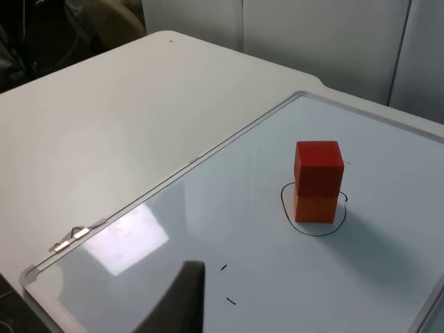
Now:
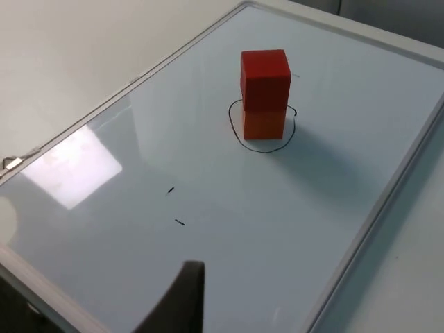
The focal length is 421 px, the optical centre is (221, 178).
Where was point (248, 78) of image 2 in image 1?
[302, 166]
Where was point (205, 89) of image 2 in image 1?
[259, 171]
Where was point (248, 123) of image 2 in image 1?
[300, 207]
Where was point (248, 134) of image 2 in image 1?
[300, 217]
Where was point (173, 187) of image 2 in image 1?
[226, 265]
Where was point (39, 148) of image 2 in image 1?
[105, 220]
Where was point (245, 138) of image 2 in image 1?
[296, 220]
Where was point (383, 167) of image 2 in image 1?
[437, 260]
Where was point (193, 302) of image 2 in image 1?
on the gripper
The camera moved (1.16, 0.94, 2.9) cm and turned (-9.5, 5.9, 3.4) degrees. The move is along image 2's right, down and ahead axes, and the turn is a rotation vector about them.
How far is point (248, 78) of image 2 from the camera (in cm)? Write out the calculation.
In image 1: (302, 166)
Lens distortion: small
Corrected for the turn = (302, 166) rotated by (9.5, -5.9, -3.4) degrees = (256, 92)
Disparity in y = 92 - 78 = 14 px
Pixels from centre = 92 - 178 = -86 px
Depth = (focal length × move down - pixels from centre × move ahead) / disparity = (421 × 0.94 - (-86) × 2.9) / 14 = (395.74 - (-249.4)) / 14 = 645.14 / 14 = 46.1 cm
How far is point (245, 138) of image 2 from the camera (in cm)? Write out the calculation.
In image 1: (296, 220)
Lens distortion: small
Corrected for the turn = (296, 220) rotated by (9.5, -5.9, -3.4) degrees = (252, 147)
Disparity in y = 147 - 138 = 9 px, too small to triangulate
Depth by eye ≈ 53.3 cm
